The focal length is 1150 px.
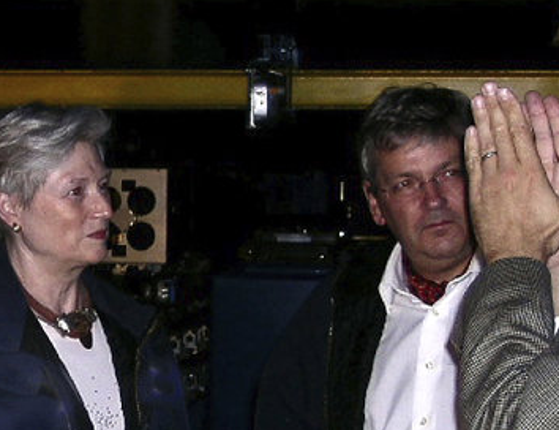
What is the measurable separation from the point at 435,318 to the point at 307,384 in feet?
1.09

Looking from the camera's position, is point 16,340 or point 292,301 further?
point 292,301

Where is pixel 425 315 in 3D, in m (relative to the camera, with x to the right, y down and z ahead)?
(0.30, 0.21, 2.34)

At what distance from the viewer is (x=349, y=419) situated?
2.33 m

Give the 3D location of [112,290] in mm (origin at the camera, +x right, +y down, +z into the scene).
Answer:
(-384, 173, 2641)

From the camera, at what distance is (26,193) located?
2535mm

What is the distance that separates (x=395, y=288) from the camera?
2414 millimetres

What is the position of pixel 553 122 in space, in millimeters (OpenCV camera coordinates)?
(339, -114, 1424)

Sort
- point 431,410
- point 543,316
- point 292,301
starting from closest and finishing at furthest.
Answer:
1. point 543,316
2. point 431,410
3. point 292,301

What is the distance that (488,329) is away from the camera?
1.29 metres

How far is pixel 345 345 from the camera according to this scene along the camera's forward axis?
7.79 feet

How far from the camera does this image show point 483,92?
1.40 meters

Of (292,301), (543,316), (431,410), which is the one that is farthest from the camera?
(292,301)

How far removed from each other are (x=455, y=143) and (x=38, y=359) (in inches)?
38.9

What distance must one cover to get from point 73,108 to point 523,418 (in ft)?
5.51

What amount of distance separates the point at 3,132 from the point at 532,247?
1544 millimetres

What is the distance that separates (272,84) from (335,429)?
4.62 m

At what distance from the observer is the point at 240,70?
305 inches

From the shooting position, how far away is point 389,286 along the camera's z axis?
242 cm

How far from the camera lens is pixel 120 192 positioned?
267 inches

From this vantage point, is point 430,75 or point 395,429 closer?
point 395,429

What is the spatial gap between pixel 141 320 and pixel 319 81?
5.16m

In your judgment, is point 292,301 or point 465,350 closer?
point 465,350
